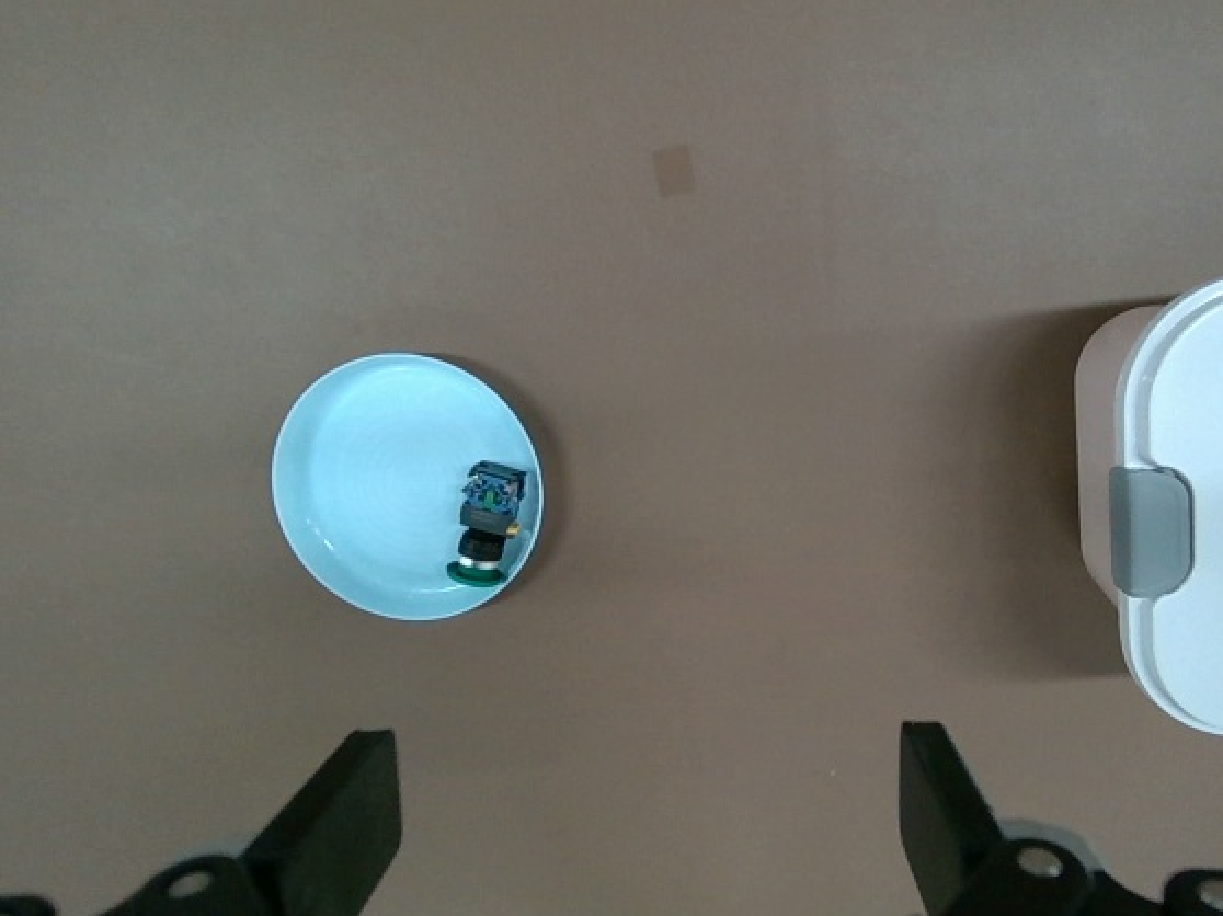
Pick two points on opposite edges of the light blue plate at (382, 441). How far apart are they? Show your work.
Real size ≈ 18.4 cm
Edge pixels: (317, 577), (498, 396)
Apparent size = √((498 - 317)² + (577 - 396)²) = 256 px
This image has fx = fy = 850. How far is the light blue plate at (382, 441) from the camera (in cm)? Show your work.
Depth = focal length · real size / apparent size = 850 · 18.4 / 256 = 61.1 cm
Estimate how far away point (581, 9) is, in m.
0.528
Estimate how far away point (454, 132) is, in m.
0.545
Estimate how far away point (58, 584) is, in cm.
61.5
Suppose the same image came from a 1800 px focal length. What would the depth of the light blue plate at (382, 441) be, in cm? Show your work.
Depth = focal length · real size / apparent size = 1800 · 18.4 / 256 = 129.4 cm
